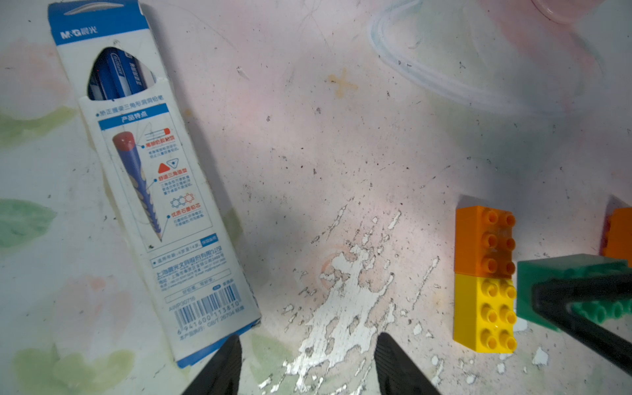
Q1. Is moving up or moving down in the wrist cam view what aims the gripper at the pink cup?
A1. Up.

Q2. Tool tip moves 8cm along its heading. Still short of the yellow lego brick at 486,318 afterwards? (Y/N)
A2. N.

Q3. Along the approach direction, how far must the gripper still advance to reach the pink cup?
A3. Around 21.1cm.

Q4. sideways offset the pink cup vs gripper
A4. Right: 24.7cm.

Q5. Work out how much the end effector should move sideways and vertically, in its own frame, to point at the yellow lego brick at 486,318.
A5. Right: 12.2cm, then down: 4.2cm.

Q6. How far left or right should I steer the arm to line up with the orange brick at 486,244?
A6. Right: 12.5cm.

